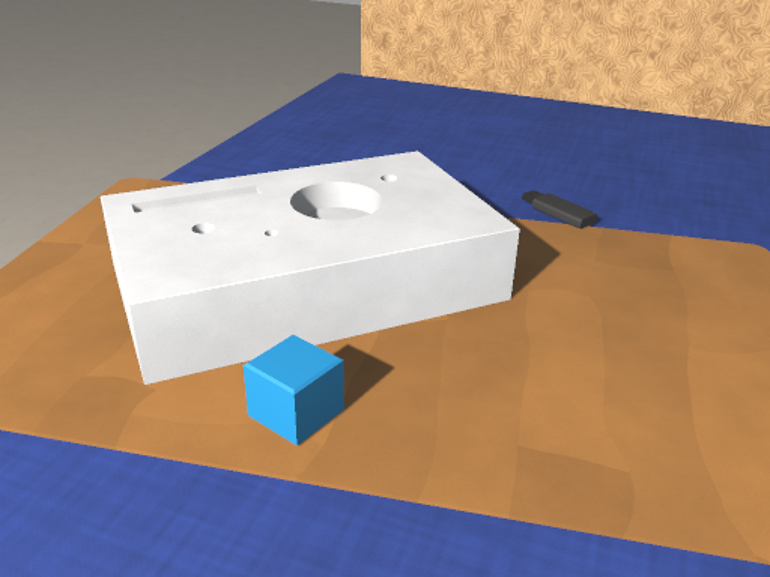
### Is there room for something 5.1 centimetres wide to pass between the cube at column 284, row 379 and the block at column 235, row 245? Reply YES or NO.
NO.

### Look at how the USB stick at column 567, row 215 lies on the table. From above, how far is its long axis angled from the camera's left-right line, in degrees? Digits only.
52

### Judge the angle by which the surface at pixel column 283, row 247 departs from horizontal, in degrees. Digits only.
0

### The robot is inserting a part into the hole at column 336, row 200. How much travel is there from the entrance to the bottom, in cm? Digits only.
1.6

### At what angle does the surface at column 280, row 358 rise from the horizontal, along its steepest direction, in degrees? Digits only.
0

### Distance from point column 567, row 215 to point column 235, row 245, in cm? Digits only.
23.1

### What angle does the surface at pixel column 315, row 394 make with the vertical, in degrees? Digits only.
0

